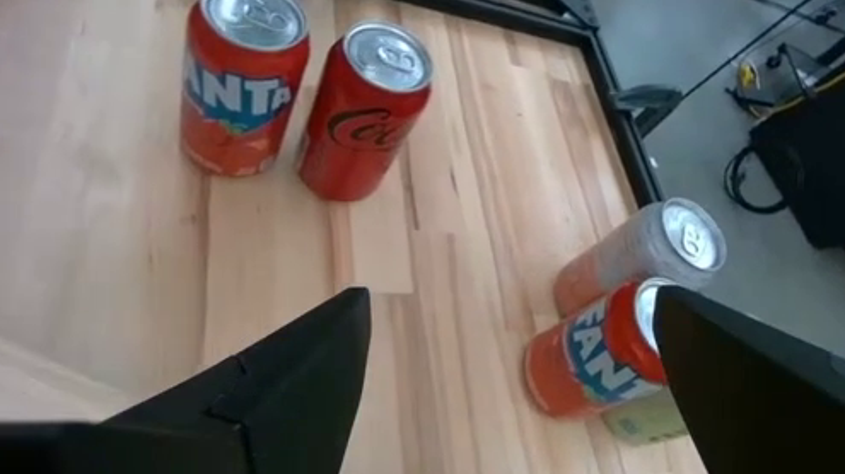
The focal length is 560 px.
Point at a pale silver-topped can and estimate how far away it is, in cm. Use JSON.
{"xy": [651, 254], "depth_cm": 36.0}
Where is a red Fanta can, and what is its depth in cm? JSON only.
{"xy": [605, 350], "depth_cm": 31.9}
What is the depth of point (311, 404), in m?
0.075
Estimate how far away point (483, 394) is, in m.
0.376
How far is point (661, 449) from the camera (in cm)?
41.9
